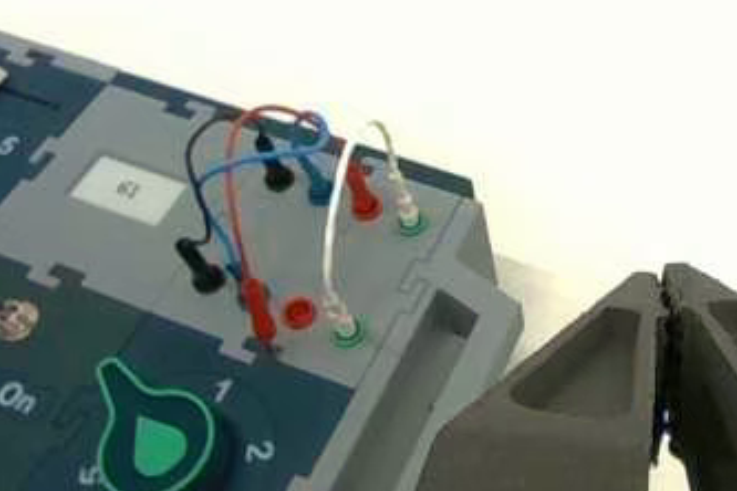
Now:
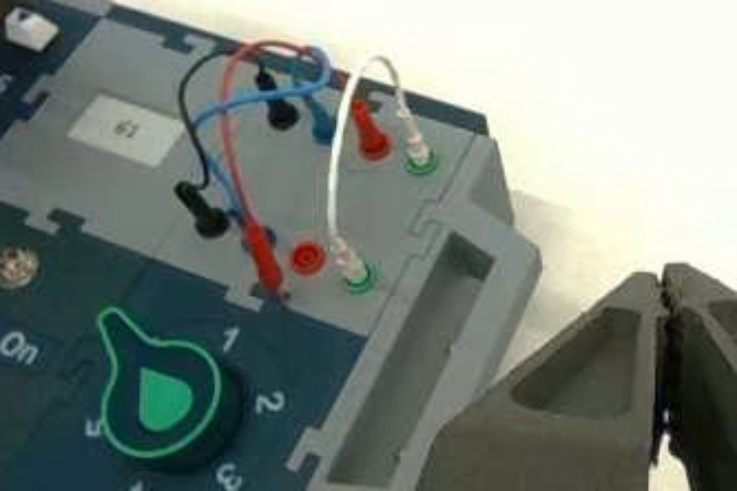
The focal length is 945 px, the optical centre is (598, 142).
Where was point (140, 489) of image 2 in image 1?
out of view
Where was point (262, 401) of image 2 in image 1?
[252, 450]
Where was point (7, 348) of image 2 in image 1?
[5, 398]
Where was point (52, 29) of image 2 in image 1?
[58, 94]
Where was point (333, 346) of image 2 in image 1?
[322, 397]
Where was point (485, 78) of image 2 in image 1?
[472, 146]
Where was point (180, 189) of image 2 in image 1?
[181, 245]
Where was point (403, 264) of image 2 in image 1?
[392, 319]
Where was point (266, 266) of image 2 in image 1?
[260, 320]
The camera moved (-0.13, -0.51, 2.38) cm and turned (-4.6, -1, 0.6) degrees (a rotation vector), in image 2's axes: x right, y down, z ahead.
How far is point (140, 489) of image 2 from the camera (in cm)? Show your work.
In image 1: out of view, so can't triangulate
Depth by eye ≈ 32.9 cm
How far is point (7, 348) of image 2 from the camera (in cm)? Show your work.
In image 1: (5, 398)
Lens distortion: too large to triangulate
Depth by eye ≈ 36.0 cm
